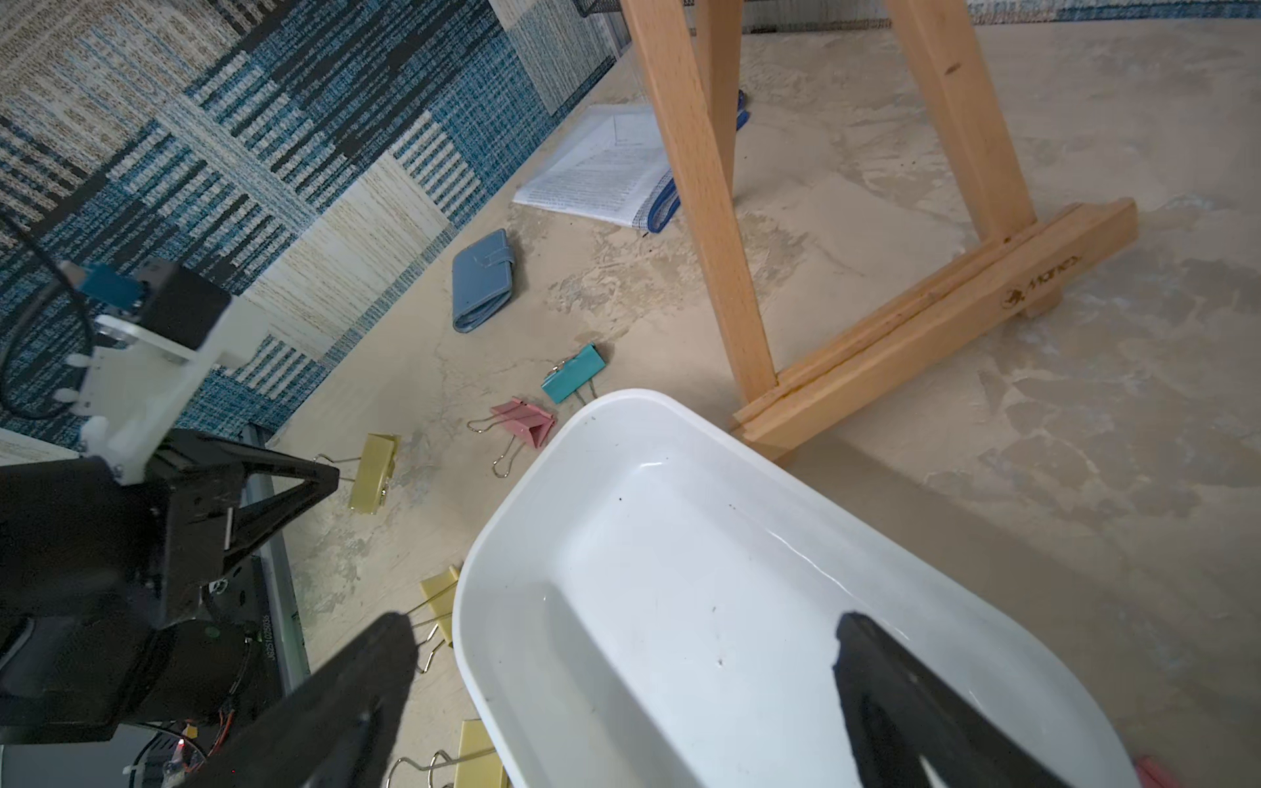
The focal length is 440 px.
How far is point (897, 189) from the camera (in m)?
0.32
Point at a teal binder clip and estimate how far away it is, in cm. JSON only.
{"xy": [575, 370], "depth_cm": 35.3}
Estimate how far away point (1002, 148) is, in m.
0.20
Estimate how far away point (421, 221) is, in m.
0.61
